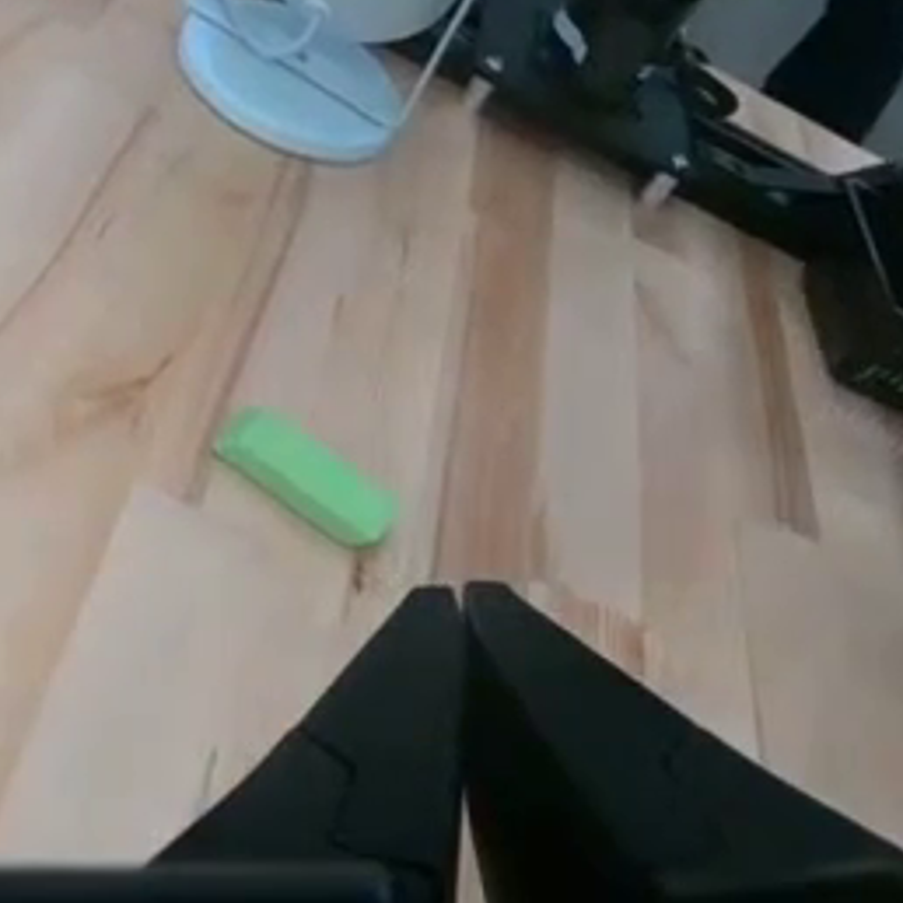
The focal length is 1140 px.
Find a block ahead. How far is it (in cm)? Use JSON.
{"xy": [306, 477], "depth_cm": 35.3}
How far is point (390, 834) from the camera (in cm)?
6.0
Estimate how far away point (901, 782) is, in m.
0.39
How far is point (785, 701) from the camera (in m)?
0.39
